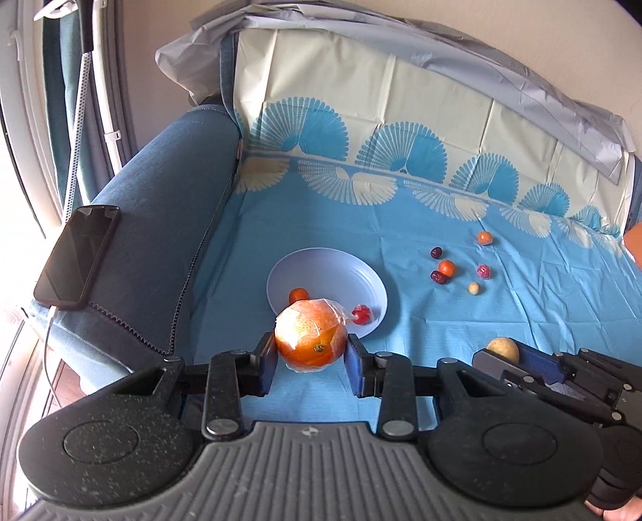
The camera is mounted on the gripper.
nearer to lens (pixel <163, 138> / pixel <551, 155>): pixel <163, 138>
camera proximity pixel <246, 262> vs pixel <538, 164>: pixel <246, 262>
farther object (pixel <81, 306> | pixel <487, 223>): pixel <487, 223>
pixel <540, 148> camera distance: 0.68 m
